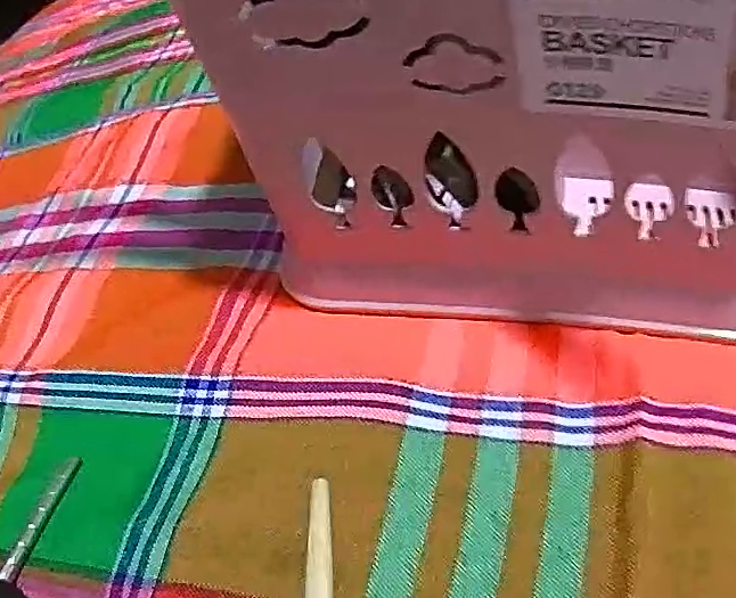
Input: For this image, determine the depth of the spot at x=394, y=371. (Unit: inches) Digits only.
Output: 6.3
Input: For this image, determine the depth of the spot at x=622, y=440. (Unit: inches) Digits only.
Output: 5.3
Input: For this image, determine the depth of the spot at x=507, y=394. (Unit: inches) Digits only.
Output: 5.9
Input: For this image, determine the depth of the spot at x=458, y=235. (Unit: inches) Digits only.
Output: 6.2
